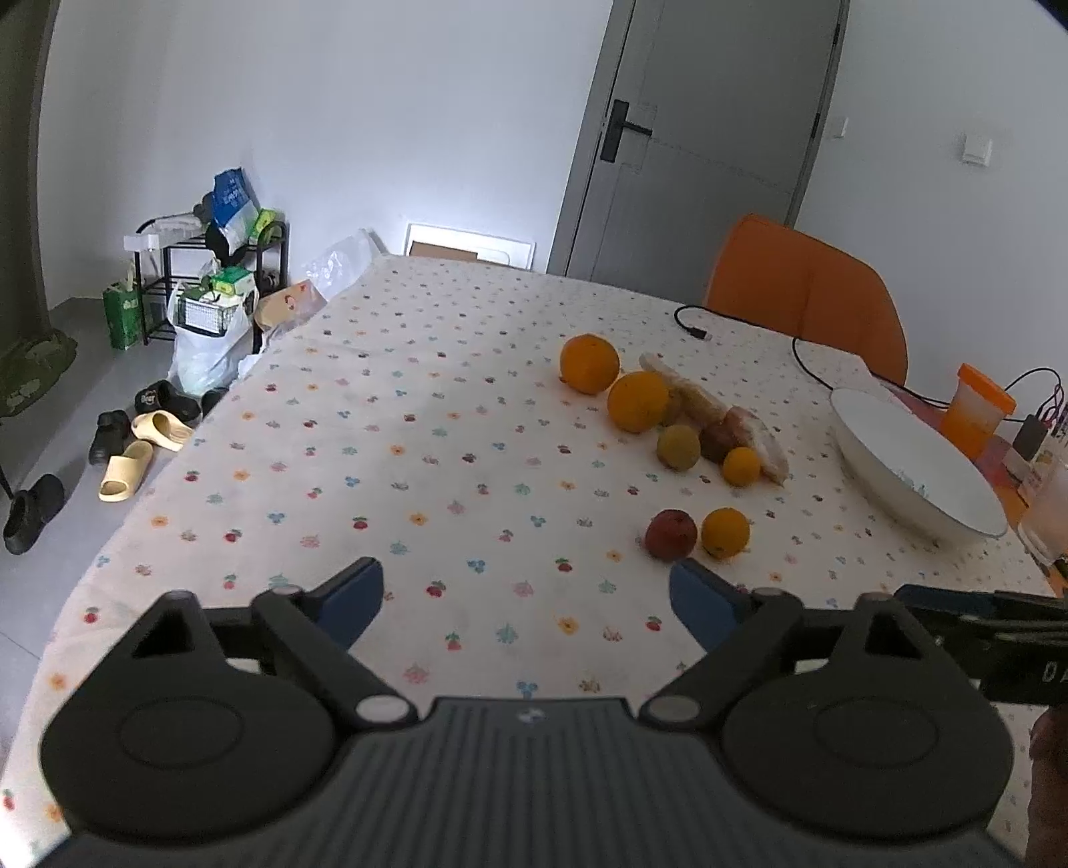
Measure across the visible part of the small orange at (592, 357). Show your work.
Real span: about 4.2 cm
Edges: (576, 390), (602, 337)
Span in the image = sqrt((602 - 576)^2 + (390 - 337)^2) = 59 px
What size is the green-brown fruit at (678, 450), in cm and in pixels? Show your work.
Real span: about 2.8 cm
Edges: (678, 424), (678, 471)
Span in the image = 471 - 424 = 47 px
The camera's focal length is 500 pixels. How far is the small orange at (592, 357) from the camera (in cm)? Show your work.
Distance from the camera = focal length * real span / span in the image = 500 * 4.2 / 59 = 35.6 cm
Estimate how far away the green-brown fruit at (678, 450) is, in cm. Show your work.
Distance from the camera = focal length * real span / span in the image = 500 * 2.8 / 47 = 29.8 cm
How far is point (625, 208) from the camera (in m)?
1.61
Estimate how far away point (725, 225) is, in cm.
163.9
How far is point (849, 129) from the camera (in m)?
1.23
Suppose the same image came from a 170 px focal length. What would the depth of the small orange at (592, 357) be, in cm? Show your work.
Distance from the camera = focal length * real span / span in the image = 170 * 4.2 / 59 = 12.1 cm
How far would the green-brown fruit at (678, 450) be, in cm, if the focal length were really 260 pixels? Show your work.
Distance from the camera = focal length * real span / span in the image = 260 * 2.8 / 47 = 15.5 cm
